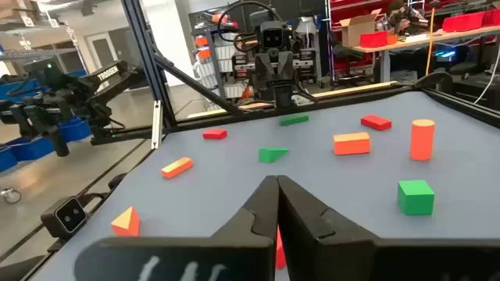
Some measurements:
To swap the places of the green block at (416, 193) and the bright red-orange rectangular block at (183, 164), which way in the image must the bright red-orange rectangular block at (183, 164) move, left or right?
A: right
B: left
A

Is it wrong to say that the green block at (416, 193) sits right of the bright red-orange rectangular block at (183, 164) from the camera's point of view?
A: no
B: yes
A

